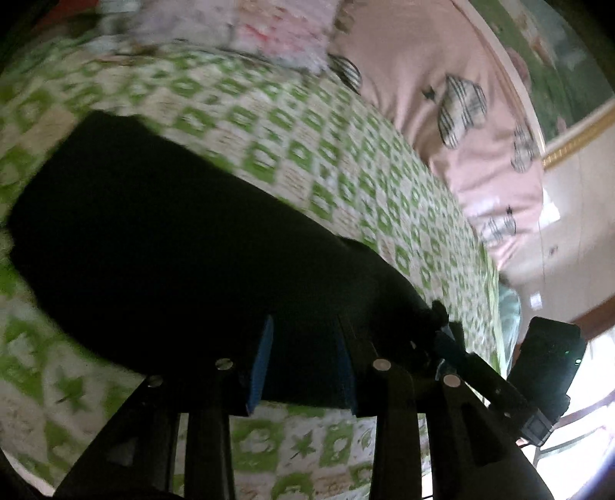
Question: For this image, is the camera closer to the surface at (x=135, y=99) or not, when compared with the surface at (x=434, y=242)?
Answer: yes

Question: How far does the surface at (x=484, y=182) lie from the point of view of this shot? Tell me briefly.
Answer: Maybe 56.9 centimetres.

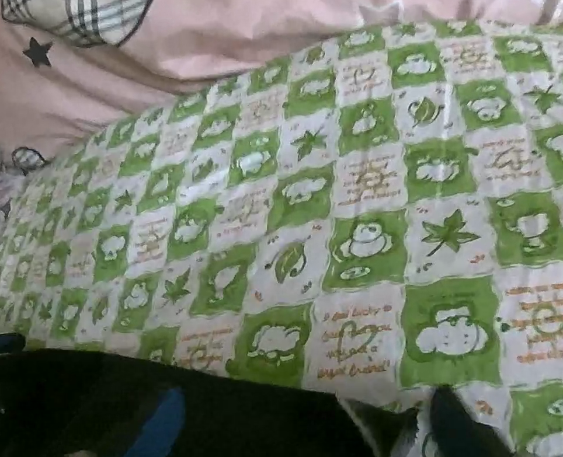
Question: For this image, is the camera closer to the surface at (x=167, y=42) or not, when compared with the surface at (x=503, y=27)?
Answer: no

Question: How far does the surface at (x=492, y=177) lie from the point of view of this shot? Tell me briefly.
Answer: Maybe 16.2 centimetres.

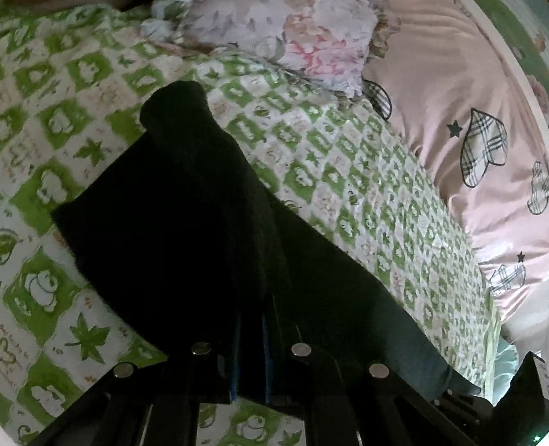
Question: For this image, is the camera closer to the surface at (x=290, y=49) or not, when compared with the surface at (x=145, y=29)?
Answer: no

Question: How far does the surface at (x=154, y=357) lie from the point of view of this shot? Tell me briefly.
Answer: Maybe 12.0 centimetres.

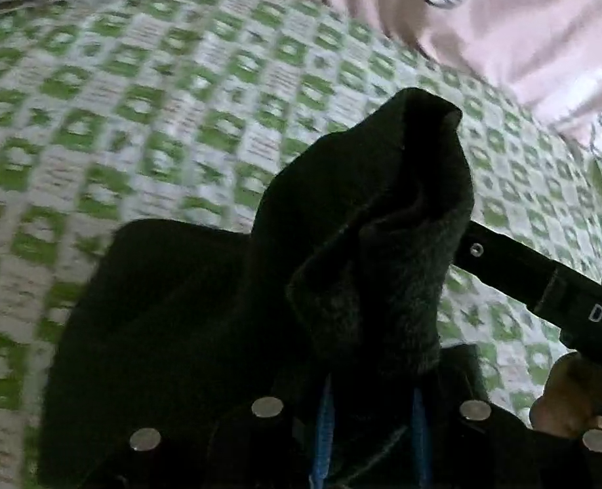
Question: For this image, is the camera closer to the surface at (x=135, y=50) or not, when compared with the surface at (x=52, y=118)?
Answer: no

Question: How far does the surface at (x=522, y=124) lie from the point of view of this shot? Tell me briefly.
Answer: Maybe 57.1 centimetres.

